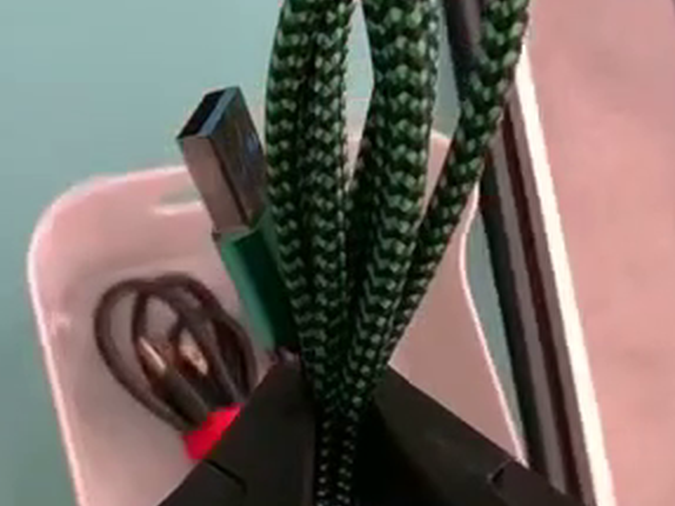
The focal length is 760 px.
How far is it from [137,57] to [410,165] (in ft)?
0.788

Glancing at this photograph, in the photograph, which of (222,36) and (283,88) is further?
(222,36)

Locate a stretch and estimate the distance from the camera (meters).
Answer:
(339, 410), 0.096 meters

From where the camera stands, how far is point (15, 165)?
0.899 ft

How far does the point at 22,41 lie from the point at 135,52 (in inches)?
1.70

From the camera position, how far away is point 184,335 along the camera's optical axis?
260 millimetres

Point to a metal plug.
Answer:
(226, 154)

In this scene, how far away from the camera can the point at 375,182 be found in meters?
0.090

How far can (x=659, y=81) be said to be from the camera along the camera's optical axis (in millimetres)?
1427

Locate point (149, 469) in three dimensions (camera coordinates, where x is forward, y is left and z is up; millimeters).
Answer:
(261, 66, -76)

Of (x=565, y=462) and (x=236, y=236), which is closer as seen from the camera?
(x=236, y=236)

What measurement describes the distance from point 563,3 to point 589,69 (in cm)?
13.1

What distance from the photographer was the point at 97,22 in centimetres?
29.9

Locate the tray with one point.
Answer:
[78, 260]

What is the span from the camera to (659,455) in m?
1.244

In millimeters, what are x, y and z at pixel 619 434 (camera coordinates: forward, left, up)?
(1233, -442, -286)

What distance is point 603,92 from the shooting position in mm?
1383

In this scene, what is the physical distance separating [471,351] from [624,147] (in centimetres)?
120.0

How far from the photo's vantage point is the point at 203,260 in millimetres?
282

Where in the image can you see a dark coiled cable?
(165, 347)
